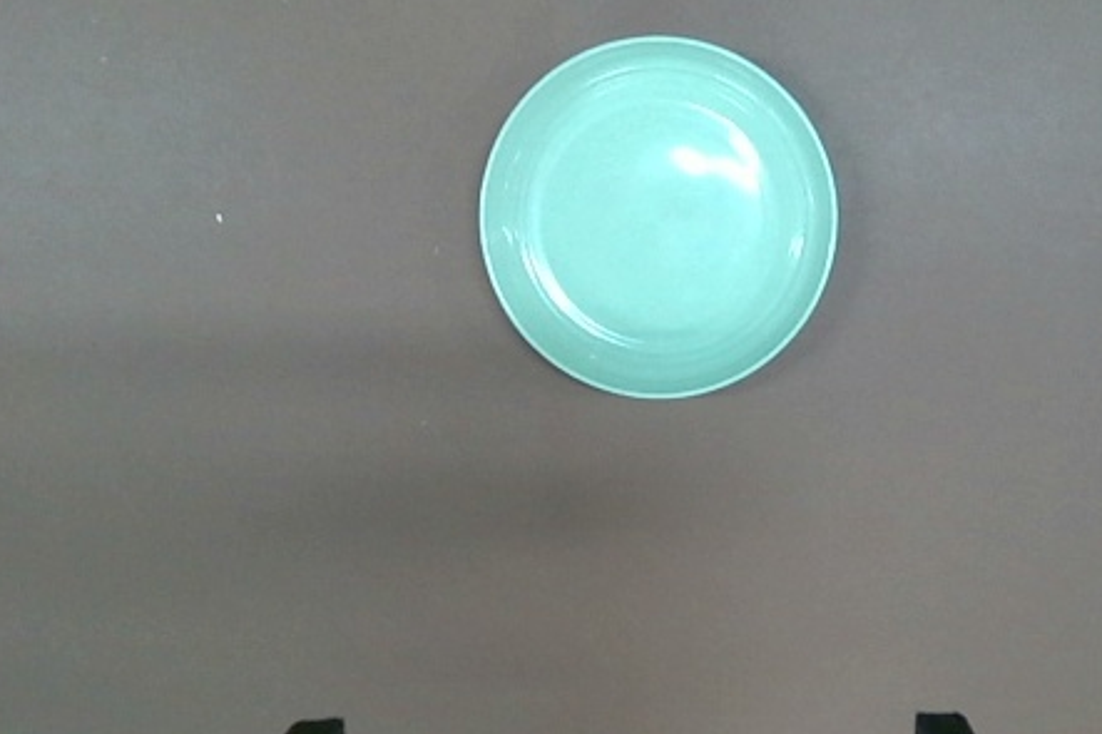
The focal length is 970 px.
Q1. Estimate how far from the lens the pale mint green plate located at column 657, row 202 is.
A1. 552 mm

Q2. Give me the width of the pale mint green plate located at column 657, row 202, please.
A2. 198 mm

